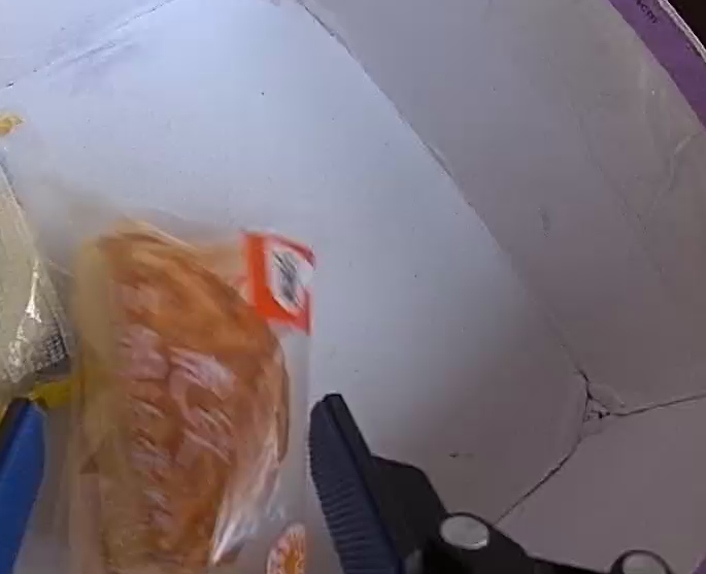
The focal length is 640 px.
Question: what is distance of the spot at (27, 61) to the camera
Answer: That's 20.6 cm.

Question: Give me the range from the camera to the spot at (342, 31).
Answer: The depth is 24.5 cm.

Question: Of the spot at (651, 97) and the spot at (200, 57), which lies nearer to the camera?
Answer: The closer one is the spot at (651, 97).

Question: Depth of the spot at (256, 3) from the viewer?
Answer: About 24.5 cm from the camera.

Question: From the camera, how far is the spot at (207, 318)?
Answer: Depth: 15.6 cm.

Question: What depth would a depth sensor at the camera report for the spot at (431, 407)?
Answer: Close to 22.0 cm.

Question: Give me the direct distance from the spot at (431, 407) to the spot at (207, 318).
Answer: Roughly 9.7 cm in a straight line.

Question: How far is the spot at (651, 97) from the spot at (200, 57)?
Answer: Just about 16.7 cm.

